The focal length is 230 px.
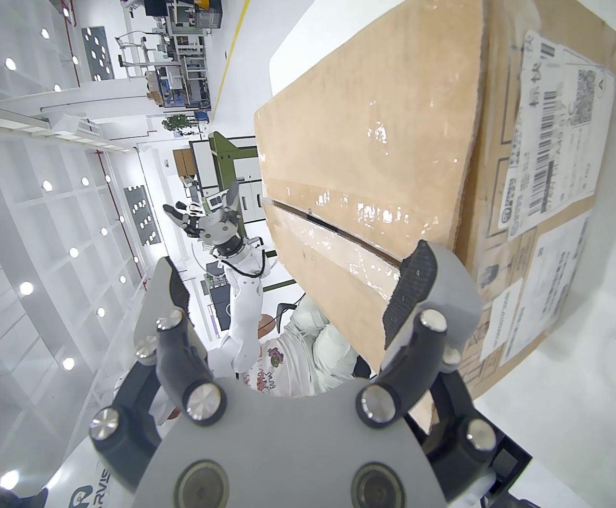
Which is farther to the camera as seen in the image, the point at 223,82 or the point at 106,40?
the point at 106,40

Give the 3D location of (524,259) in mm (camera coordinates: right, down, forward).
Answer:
(119, 7, 111)

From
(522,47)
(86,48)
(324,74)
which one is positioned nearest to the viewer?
(522,47)

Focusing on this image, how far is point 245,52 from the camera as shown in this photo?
8.762 ft

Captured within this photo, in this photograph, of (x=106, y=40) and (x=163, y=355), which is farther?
(x=106, y=40)

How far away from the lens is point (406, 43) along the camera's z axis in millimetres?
86

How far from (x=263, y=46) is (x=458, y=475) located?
295.6 centimetres

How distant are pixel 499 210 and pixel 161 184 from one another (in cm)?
762.4

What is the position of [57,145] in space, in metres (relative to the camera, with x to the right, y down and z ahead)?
(-5.602, -2.350, 4.958)

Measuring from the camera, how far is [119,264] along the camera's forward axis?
6175 millimetres

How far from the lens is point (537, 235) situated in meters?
0.11

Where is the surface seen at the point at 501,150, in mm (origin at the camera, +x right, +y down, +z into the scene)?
(75, -35, 78)

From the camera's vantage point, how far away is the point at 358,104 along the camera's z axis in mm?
120

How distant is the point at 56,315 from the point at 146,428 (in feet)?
20.16

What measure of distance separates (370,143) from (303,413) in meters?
0.12

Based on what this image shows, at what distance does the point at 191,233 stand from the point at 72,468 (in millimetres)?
405

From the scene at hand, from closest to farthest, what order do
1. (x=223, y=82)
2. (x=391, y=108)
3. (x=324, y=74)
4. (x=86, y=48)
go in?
(x=391, y=108), (x=324, y=74), (x=223, y=82), (x=86, y=48)

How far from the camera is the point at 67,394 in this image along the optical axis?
12.343 feet

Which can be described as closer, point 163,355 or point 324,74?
point 163,355

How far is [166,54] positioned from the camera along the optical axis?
15.184 feet

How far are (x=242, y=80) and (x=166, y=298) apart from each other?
373.6 centimetres

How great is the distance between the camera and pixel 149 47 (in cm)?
453.6

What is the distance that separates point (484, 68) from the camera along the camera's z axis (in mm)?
66
